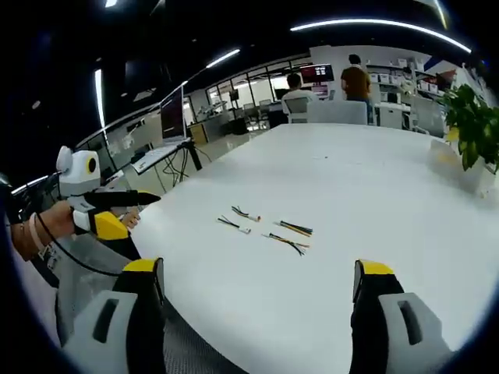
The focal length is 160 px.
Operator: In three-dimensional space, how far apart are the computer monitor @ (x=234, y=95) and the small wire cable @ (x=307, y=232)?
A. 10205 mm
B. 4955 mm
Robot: B
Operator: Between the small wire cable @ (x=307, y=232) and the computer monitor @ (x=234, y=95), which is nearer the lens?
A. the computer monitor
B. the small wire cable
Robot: B
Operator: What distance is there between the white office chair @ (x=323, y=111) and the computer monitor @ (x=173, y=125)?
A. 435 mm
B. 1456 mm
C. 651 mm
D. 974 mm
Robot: D
